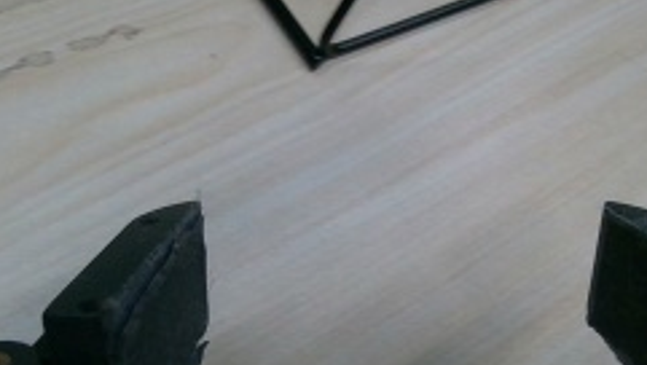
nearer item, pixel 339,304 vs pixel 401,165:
Pixel 339,304
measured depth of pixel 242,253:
0.133 m
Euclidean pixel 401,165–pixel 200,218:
0.071 m
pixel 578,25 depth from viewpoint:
0.184 m
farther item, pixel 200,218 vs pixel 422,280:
Pixel 422,280
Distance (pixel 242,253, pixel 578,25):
0.130 m
